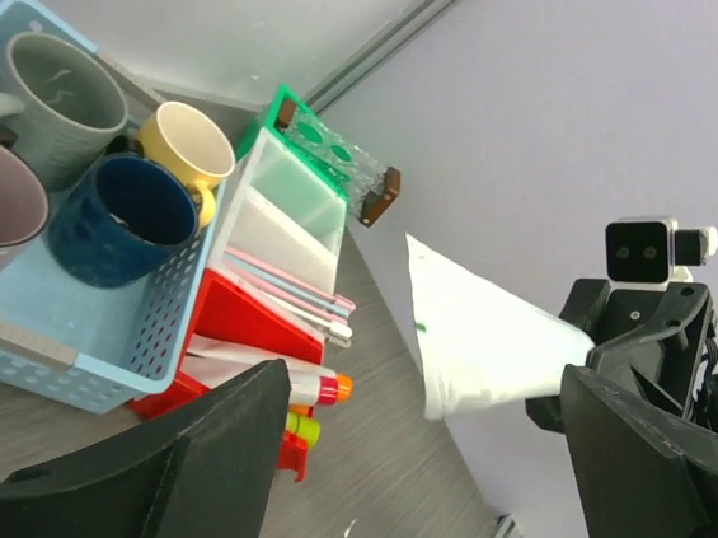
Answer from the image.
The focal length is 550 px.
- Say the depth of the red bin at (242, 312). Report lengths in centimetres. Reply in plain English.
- I'd say 50.9 centimeters.
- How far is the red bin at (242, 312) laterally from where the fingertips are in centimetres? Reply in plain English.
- Roughly 17.2 centimeters left.
